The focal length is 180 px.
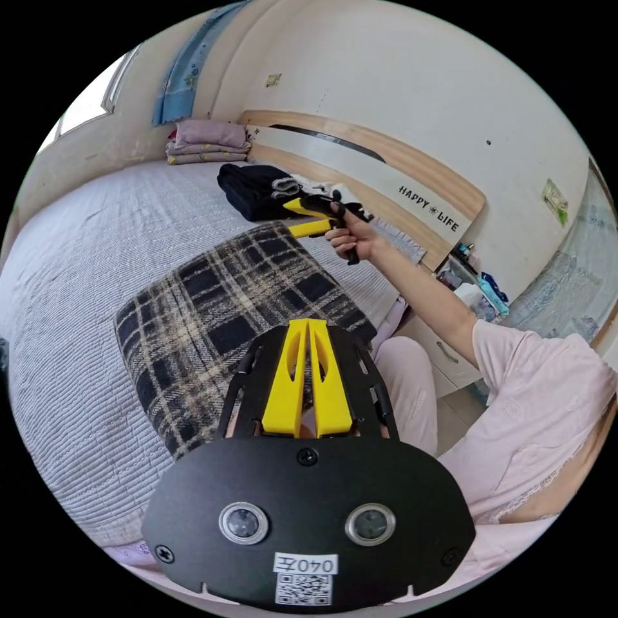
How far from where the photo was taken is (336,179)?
1.011 meters

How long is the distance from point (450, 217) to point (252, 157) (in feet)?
5.594

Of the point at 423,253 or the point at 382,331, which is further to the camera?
the point at 423,253

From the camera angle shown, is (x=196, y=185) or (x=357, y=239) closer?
(x=357, y=239)

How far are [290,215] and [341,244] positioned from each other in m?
0.494

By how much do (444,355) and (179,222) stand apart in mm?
1295

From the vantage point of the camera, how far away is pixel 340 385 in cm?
7.7

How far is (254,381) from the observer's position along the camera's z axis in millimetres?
77

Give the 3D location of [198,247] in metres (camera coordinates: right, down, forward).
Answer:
(-0.332, -0.193, 0.445)

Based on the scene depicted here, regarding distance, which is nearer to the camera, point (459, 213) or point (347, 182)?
point (459, 213)

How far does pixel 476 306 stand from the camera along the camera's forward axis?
0.668 meters

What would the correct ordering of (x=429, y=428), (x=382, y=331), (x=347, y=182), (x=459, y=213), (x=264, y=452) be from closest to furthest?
(x=264, y=452) < (x=429, y=428) < (x=382, y=331) < (x=459, y=213) < (x=347, y=182)

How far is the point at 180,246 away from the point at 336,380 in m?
0.574

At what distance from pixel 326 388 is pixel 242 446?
42mm

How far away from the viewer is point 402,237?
0.943 m

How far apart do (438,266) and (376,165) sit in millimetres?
723

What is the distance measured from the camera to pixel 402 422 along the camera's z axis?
29.7cm

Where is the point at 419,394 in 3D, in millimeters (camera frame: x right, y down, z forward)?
(224, 168, 320)

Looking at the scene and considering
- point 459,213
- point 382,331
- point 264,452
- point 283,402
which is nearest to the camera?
point 264,452

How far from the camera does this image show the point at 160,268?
1.159ft

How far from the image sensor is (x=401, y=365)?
1.192 ft

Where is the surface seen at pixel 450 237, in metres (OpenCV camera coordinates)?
(0.786, -0.436, 0.797)

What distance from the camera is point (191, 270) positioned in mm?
265
